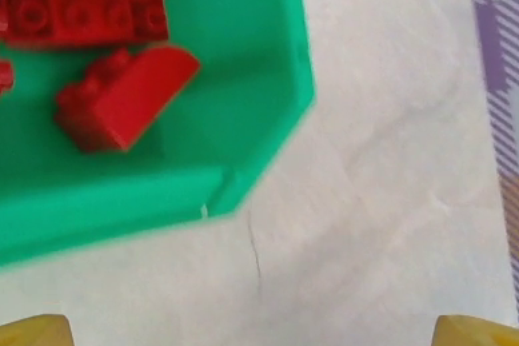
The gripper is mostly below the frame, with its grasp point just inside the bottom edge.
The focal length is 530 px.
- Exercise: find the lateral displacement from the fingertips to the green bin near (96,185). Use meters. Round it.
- About 0.05 m to the left, I think.
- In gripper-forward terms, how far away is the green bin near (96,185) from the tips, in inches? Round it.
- Looks like 3 in.
